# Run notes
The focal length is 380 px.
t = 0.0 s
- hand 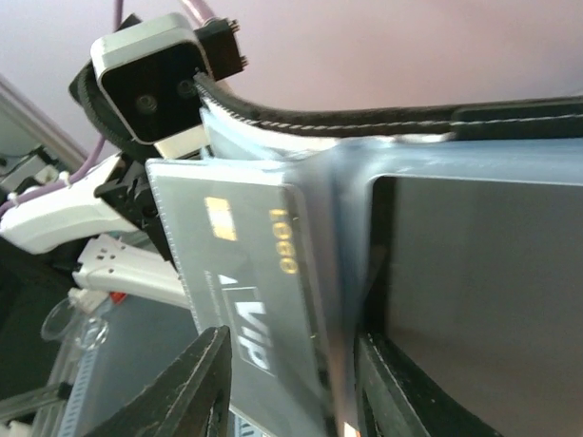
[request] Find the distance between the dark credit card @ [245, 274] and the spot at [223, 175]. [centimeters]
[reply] approximately 2.6 centimeters
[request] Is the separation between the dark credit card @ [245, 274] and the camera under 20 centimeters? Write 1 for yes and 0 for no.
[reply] 1
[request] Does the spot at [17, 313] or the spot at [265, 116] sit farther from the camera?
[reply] the spot at [17, 313]
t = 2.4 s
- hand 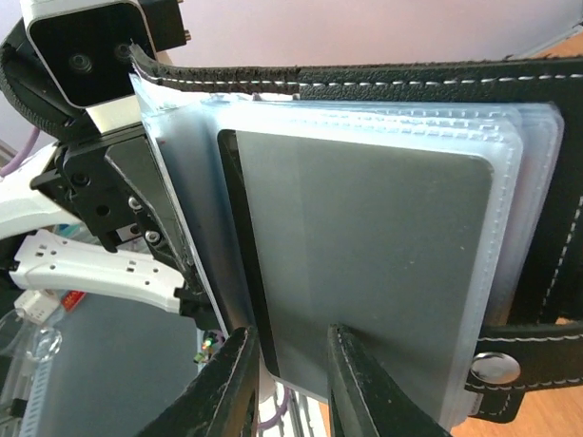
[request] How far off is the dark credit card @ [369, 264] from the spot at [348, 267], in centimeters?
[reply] approximately 0.5 centimeters
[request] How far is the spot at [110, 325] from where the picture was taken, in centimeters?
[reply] approximately 71.1 centimeters
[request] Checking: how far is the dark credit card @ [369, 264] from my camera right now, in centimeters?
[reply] approximately 8.2 centimeters
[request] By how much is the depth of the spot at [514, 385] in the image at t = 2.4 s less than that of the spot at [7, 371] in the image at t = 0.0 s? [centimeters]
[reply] 230.7 centimeters
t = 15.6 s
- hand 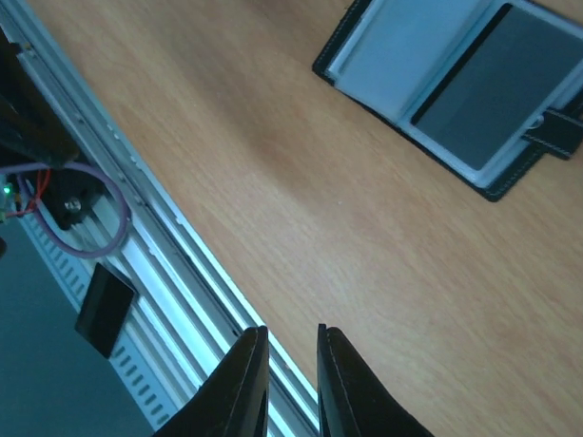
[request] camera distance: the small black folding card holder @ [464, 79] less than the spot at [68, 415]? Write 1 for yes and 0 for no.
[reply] 1
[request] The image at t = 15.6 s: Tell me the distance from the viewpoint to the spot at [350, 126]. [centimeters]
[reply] approximately 26.7 centimeters
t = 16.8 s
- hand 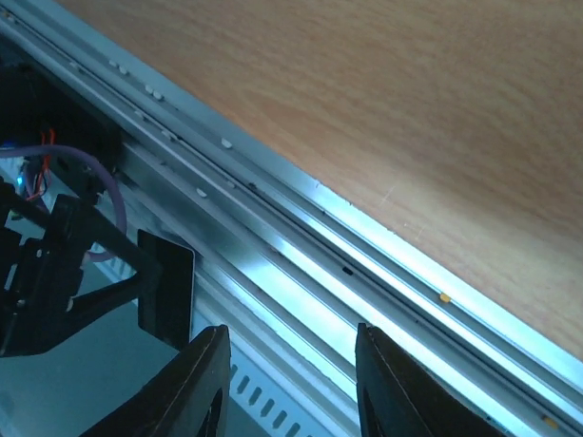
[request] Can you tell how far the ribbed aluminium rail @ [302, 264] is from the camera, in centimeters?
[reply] approximately 21.6 centimeters
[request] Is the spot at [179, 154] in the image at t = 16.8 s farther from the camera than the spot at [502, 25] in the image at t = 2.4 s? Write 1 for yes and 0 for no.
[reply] 0
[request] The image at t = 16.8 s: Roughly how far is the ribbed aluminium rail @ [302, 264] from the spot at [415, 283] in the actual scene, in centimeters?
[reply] approximately 6.2 centimeters
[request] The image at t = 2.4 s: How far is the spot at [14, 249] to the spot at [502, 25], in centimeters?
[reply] approximately 82.9 centimeters
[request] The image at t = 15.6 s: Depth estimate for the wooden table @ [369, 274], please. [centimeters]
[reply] approximately 27.0 centimeters
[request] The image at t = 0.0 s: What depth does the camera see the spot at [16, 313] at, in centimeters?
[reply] approximately 280.5 centimeters
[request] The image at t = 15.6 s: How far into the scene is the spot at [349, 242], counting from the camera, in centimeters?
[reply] approximately 27.4 centimeters
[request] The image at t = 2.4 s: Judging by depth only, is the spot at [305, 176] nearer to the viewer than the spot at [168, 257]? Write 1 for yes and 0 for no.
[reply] 1
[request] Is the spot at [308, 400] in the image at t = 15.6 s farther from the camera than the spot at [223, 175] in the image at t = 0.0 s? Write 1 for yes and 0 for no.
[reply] 1
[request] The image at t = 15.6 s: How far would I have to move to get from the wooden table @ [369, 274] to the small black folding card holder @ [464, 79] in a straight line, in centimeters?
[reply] approximately 14.1 centimeters
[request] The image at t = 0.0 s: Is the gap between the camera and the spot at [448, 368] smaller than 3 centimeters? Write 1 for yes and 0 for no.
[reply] 0
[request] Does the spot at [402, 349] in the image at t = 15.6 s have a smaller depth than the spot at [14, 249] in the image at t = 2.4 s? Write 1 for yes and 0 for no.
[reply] 1
